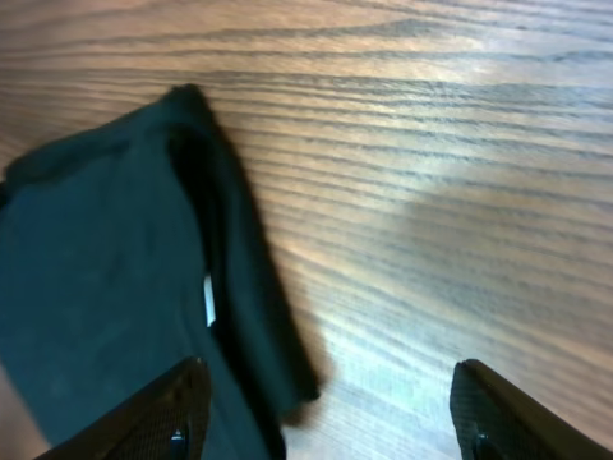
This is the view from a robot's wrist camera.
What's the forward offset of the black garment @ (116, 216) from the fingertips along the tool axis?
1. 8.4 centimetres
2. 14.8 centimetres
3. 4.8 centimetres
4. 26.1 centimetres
2
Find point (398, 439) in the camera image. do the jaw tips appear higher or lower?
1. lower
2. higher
2
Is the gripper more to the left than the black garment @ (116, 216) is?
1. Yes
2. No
2
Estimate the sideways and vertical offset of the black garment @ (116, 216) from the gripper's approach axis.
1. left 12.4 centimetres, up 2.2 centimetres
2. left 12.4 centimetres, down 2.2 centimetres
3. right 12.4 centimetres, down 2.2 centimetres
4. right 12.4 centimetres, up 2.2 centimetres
2
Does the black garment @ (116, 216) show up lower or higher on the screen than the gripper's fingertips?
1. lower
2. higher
2
